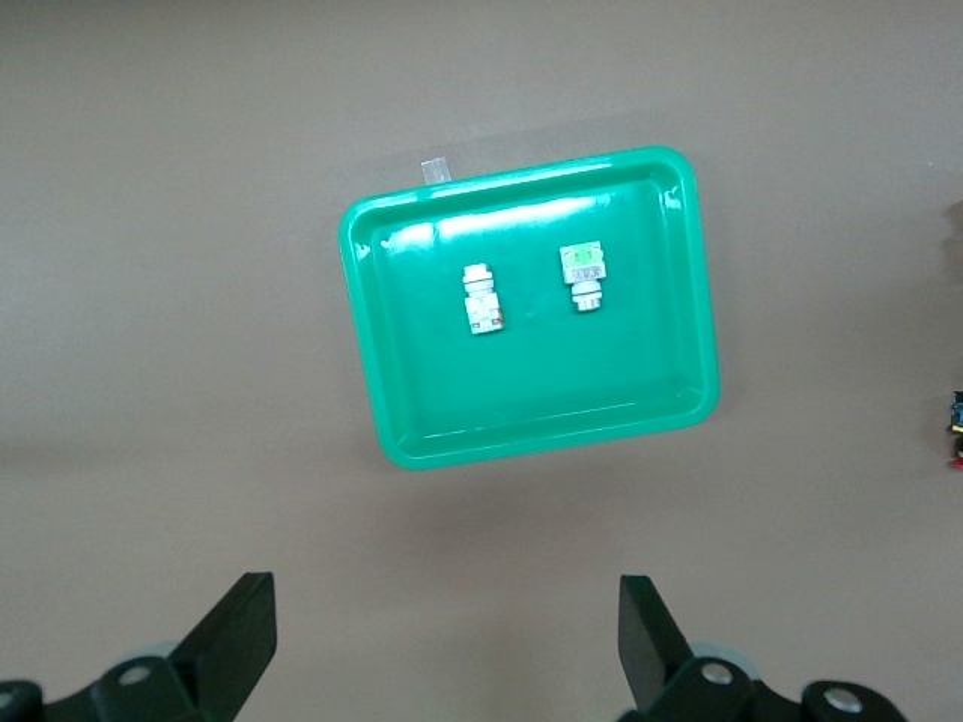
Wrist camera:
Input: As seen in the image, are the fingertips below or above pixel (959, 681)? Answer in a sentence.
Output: In the image, the fingertips are above pixel (959, 681).
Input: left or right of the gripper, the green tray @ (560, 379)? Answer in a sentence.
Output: To bring the tool in line with the green tray @ (560, 379), nudge it right.
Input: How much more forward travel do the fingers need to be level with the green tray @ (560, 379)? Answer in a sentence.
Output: The remaining forward travel before the fingers are even with the green tray @ (560, 379) is 42.3 centimetres.
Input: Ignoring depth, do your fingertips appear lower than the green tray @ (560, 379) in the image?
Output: Yes.
